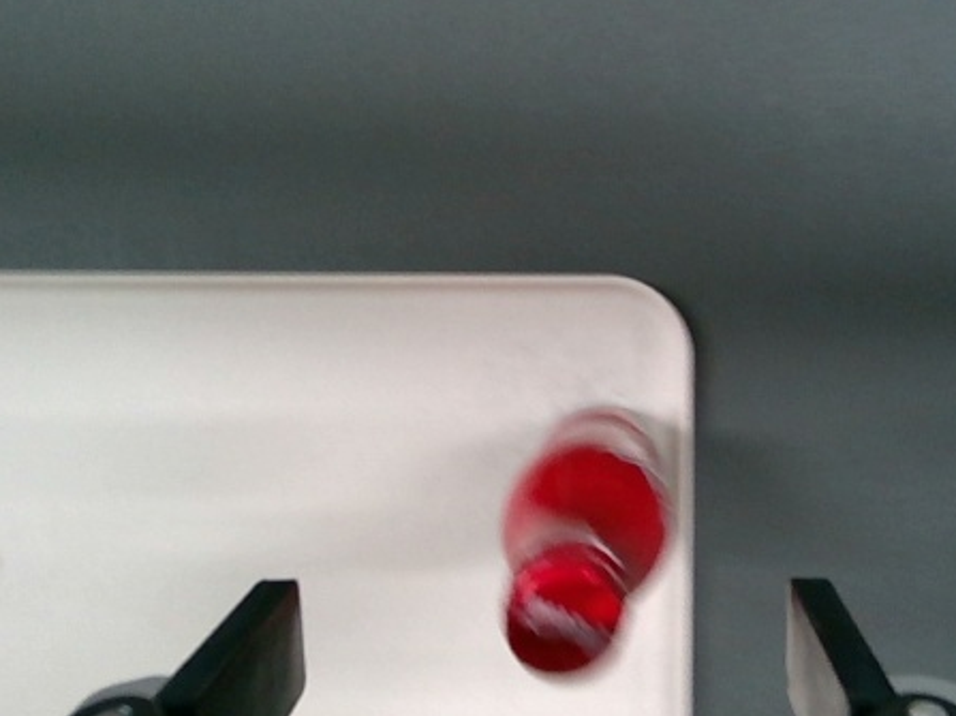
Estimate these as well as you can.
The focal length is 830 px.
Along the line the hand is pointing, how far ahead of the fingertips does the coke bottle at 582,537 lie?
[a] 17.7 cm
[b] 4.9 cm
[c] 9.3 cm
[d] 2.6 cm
b
